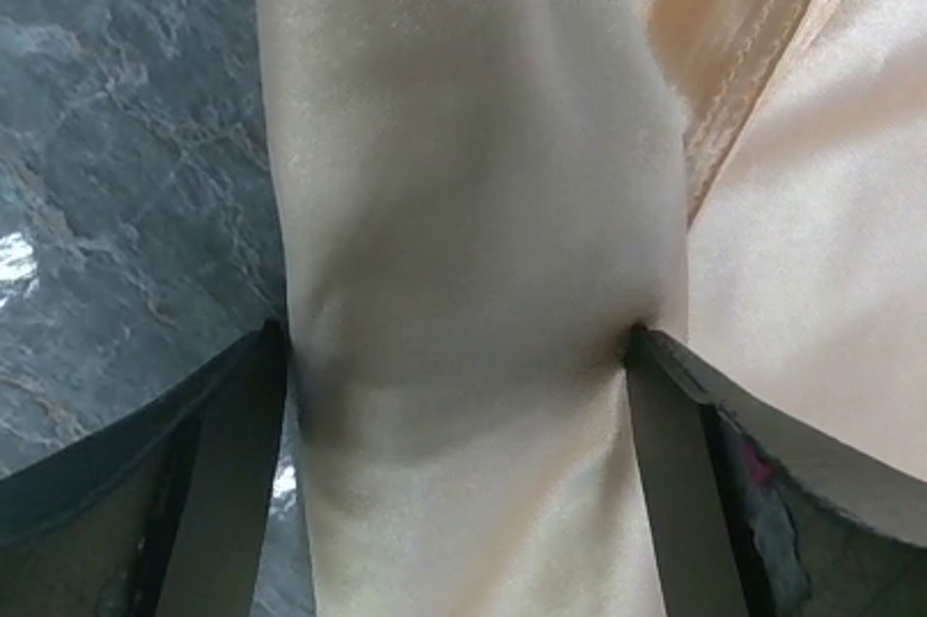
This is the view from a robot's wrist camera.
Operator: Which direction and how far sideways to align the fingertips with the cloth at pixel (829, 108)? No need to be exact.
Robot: right: 7 cm
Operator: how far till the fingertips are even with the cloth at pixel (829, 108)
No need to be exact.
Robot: 5 cm
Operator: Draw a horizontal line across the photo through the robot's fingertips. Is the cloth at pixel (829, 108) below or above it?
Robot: above
